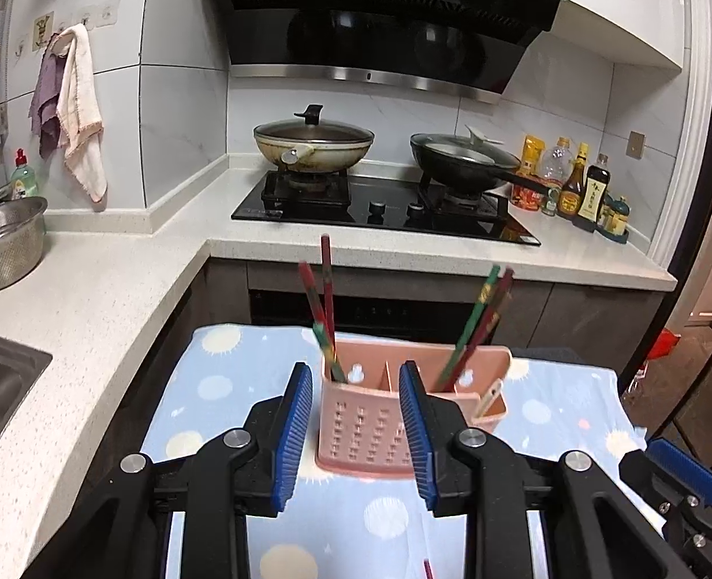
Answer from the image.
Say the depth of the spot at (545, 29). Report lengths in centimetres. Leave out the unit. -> 65.0
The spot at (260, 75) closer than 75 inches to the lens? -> yes
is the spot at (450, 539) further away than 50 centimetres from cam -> no
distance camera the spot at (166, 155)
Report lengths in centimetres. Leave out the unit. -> 68.4
